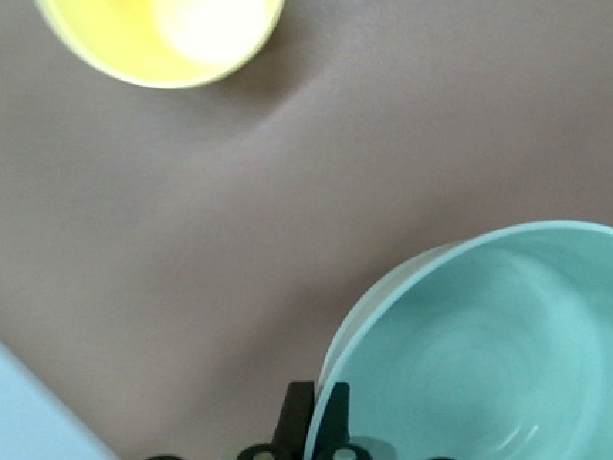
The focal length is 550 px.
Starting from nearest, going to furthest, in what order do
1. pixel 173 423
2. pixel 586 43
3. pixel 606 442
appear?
pixel 606 442 < pixel 586 43 < pixel 173 423

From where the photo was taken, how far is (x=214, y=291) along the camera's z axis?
0.882 ft

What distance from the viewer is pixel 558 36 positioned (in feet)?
0.78

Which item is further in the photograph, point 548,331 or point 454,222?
point 454,222

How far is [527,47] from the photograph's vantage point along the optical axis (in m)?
0.24

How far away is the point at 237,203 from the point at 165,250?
4.1cm

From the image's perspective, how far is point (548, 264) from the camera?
8.38 inches

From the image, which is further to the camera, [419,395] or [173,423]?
[173,423]

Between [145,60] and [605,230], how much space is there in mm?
175

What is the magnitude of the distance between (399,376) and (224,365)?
0.295 ft

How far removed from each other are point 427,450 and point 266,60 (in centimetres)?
18.4

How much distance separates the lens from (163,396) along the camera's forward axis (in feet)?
0.92

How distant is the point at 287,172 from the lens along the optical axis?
0.26m

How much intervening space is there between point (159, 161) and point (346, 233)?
92 millimetres

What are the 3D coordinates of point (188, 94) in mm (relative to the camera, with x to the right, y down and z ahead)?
(-53, -61, 249)

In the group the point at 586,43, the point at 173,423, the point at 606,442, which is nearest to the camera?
the point at 606,442

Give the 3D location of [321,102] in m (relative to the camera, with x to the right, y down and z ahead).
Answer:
(0.007, -0.058, 0.248)

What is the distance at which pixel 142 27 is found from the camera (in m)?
0.23

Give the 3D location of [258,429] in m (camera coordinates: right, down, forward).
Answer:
(-0.023, 0.100, 0.284)

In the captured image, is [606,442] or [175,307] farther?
[175,307]

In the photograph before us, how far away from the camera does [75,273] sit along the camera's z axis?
269 mm

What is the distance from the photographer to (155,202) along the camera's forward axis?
0.26 meters

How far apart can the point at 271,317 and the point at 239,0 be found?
0.479 ft
